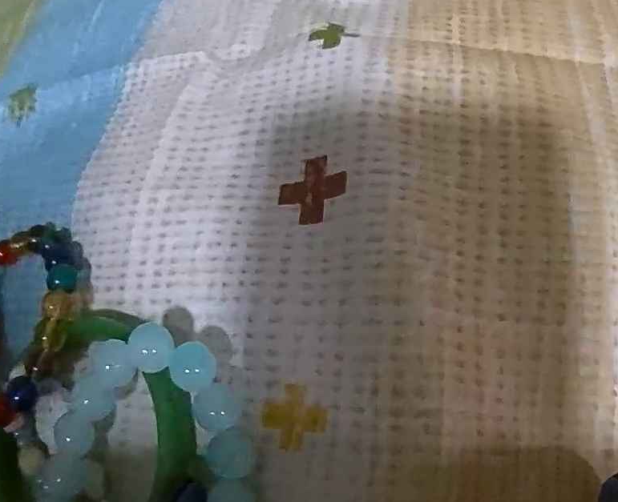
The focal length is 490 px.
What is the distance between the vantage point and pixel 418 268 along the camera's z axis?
11.6 centimetres

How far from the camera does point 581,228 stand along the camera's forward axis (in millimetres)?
113

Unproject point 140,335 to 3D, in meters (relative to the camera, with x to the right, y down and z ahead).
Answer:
(-0.043, 0.019, 0.119)

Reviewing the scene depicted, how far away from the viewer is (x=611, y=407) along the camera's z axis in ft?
0.31

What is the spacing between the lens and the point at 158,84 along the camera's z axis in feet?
0.56

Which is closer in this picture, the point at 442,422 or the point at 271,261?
the point at 442,422

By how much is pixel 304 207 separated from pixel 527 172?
0.06 m

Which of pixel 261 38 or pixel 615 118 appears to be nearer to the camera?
pixel 615 118

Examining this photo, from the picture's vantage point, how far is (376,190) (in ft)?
0.42

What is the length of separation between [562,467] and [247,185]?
0.11 meters

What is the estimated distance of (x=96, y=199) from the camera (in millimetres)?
152

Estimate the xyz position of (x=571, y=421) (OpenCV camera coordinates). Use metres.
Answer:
(0.059, 0.037, 0.095)

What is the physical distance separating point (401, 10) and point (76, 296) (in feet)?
0.46

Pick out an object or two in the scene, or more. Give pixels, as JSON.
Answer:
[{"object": "green bangle", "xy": [169, 419]}]

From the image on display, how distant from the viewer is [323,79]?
149 millimetres

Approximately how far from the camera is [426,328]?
0.361 feet

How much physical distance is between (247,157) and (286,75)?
3.3cm

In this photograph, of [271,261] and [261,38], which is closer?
[271,261]
